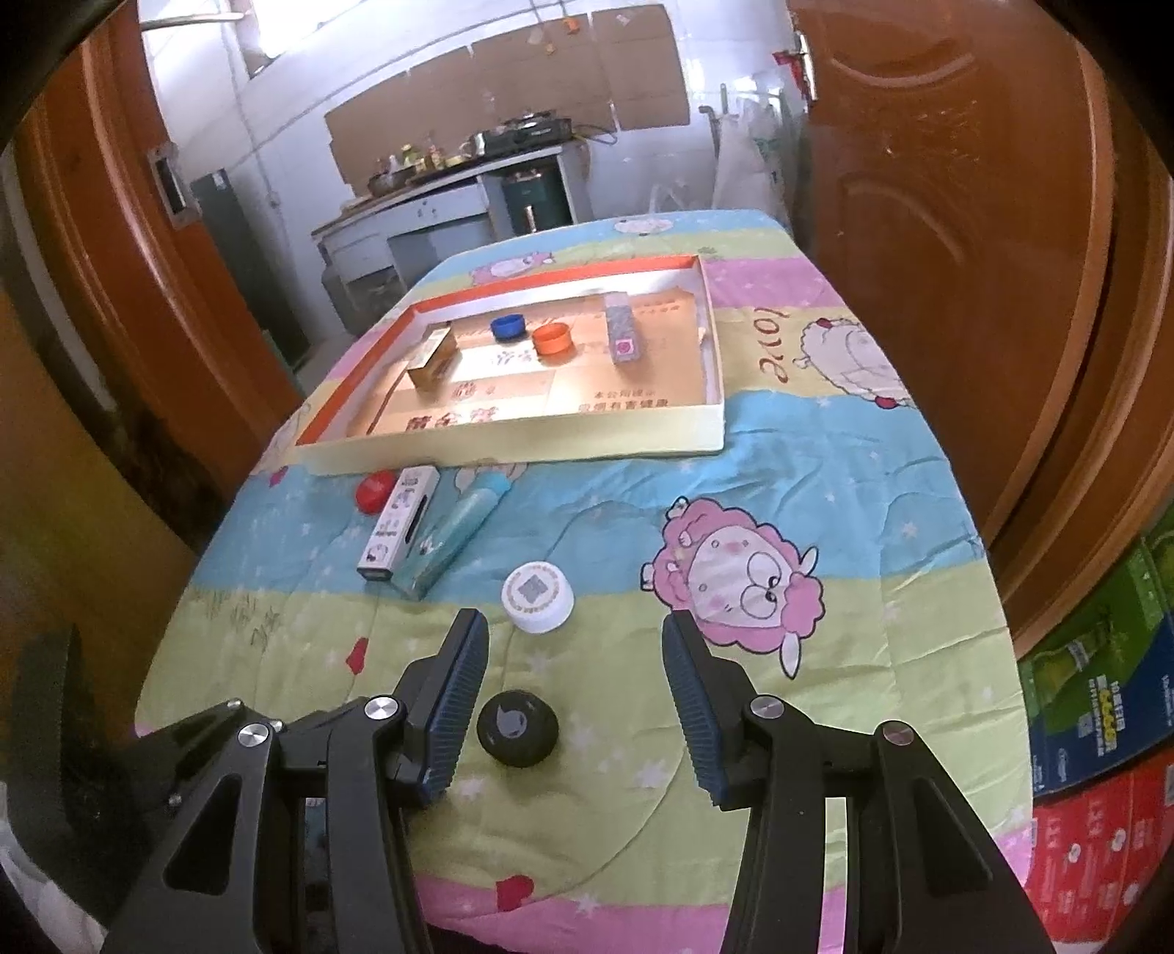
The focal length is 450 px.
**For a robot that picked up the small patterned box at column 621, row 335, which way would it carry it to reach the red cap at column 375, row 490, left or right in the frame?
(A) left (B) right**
(A)

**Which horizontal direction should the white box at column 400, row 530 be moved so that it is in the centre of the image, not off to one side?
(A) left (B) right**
(B)

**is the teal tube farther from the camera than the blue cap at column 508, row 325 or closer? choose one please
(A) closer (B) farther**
(A)

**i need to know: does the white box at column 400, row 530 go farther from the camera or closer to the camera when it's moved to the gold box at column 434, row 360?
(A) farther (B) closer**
(A)

